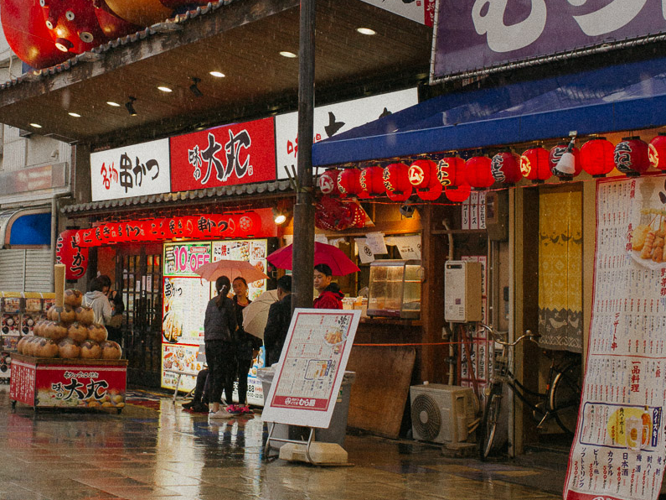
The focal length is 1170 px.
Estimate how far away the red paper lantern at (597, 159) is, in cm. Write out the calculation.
Endpoints: (597, 137), (597, 177)
Actual size: about 33.5 cm
Size in the image = 177 - 137 = 40 px
Distance = focal length * actual size / size in the image = 1170 * 33.5 / 40 = 979.9 cm
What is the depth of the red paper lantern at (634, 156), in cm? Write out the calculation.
Endpoints: (631, 136), (631, 176)
Actual size: about 32.0 cm
Size in the image = 176 - 136 = 40 px
Distance = focal length * actual size / size in the image = 1170 * 32.0 / 40 = 936.0 cm
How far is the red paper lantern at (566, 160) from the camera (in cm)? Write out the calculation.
Endpoints: (563, 144), (563, 181)
Actual size: about 32.4 cm
Size in the image = 181 - 144 = 37 px
Distance = focal length * actual size / size in the image = 1170 * 32.4 / 37 = 1024.5 cm
